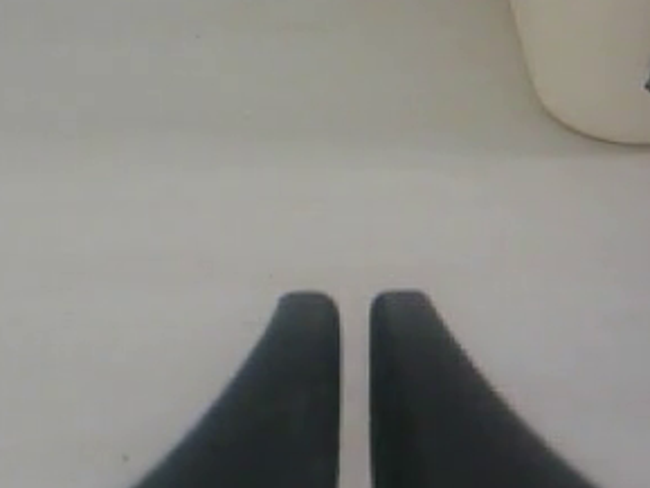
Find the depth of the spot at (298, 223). 454 mm from the camera.
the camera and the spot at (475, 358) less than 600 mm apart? yes
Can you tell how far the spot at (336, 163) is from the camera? 486 mm or so.
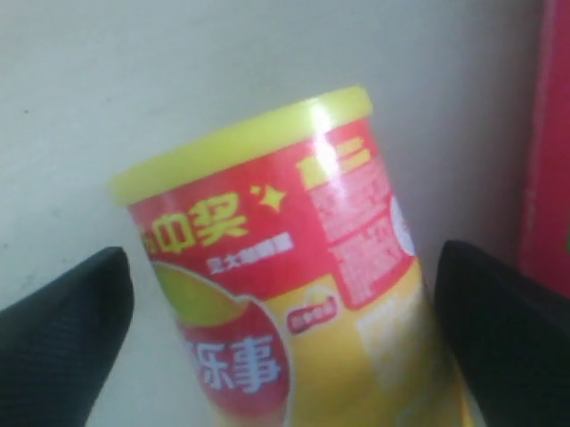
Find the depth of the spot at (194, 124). 146 mm from the camera.
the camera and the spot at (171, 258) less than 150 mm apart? yes
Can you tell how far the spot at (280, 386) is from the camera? 82 mm or so.
